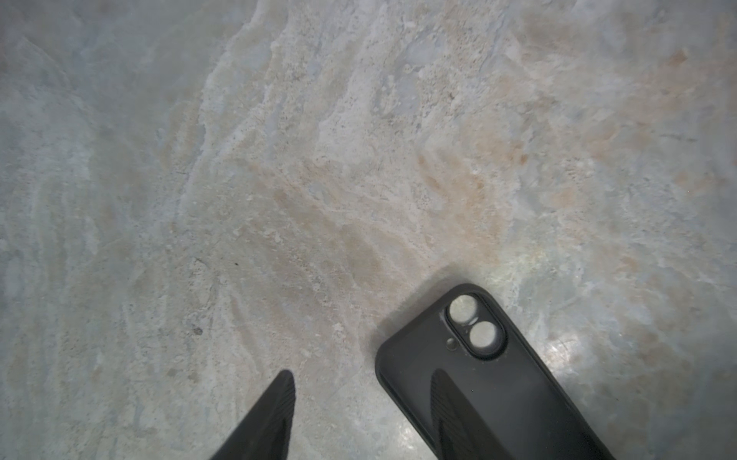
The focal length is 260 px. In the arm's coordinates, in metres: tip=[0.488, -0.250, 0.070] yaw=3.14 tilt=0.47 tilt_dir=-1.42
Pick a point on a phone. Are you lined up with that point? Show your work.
Phone: pixel (461, 337)
Going straight down, the gripper lands at: (366, 329)
Offset right in the image ≈ 0.054 m
Offset up in the image ≈ -0.004 m
Image right, in the arm's axes = (cos(yaw), sin(yaw)) = (cos(3.14), sin(3.14)) = (-1.000, 0.002)
Image up, in the arm's axes = (-sin(yaw), cos(yaw)) = (-0.002, -1.000)
Move = offset right · image right + offset up · image up = 0.054 · (-1.000, 0.002) + (-0.004) · (-0.002, -1.000) = (-0.054, 0.004) m
New position = tip + move = (0.488, -0.250) + (-0.054, 0.004) = (0.434, -0.246) m
Distance to move = √((-0.054)² + 0.004²) = 0.054 m
Lined up (within 0.02 m)? 0.054 ≥ 0.02, so no
